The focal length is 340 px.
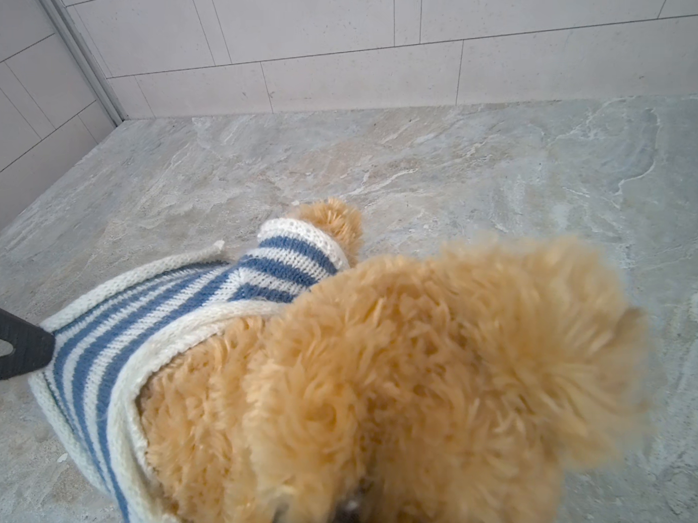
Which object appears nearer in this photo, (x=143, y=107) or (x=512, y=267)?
(x=512, y=267)

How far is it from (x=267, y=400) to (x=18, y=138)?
2.741ft

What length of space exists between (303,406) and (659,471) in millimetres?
274

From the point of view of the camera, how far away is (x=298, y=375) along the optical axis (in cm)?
8.0

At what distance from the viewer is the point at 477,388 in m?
0.08

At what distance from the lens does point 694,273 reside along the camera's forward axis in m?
0.32

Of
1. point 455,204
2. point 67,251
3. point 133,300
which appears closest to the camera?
point 133,300

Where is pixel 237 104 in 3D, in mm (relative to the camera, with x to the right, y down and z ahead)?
(-226, -289, 677)

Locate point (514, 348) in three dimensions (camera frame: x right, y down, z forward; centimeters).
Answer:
(3.8, 2.0, 8.4)

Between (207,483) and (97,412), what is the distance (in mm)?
49

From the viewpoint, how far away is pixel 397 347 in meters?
0.09

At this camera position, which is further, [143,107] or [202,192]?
[143,107]

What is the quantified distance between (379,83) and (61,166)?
66.0 cm

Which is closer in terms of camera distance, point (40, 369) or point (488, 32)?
point (40, 369)

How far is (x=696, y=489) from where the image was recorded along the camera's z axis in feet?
0.74

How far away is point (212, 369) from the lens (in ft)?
0.32

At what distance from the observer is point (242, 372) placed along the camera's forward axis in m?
0.10

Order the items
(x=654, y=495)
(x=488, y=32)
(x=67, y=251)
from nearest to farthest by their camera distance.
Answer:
(x=654, y=495), (x=67, y=251), (x=488, y=32)

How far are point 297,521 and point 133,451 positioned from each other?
71mm

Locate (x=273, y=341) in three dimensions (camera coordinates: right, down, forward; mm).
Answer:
(-21, 20, 88)

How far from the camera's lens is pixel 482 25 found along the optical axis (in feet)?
1.69

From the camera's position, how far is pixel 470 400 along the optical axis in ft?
0.27

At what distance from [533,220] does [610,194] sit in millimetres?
84
